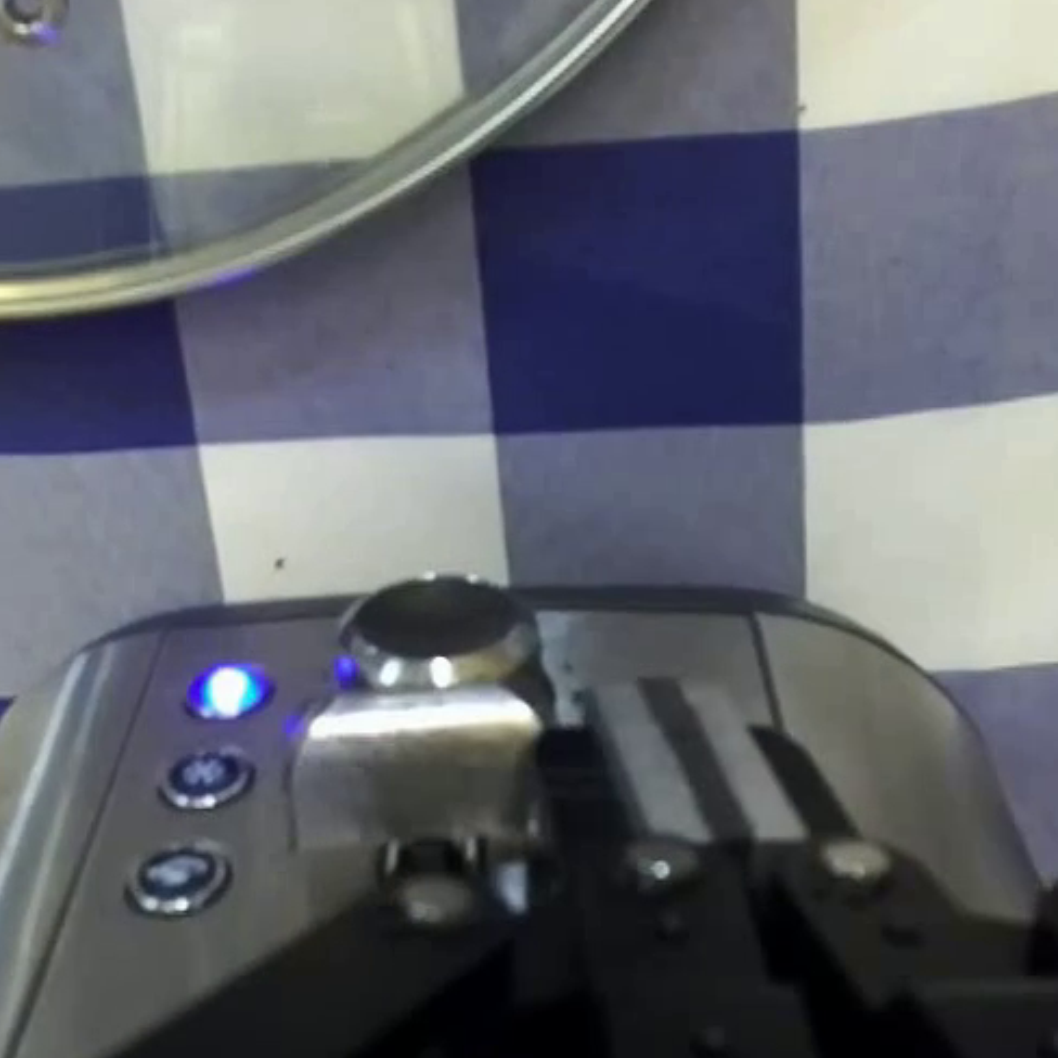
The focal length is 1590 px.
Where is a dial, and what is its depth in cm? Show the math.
Location: (441, 631)
Edge pixels: (341, 638), (533, 625)
Size in pixels = √((533 − 341)² + (638 − 625)²) = 192 px
Physical size ≈ 2.3 cm
Depth = focal length × physical size / size in pixels = 1590 × 2.3 / 192 = 19.0 cm
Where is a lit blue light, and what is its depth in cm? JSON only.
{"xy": [230, 692], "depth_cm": 21.1}
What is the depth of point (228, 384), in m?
0.23
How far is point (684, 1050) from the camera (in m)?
0.10
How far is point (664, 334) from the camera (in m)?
0.22
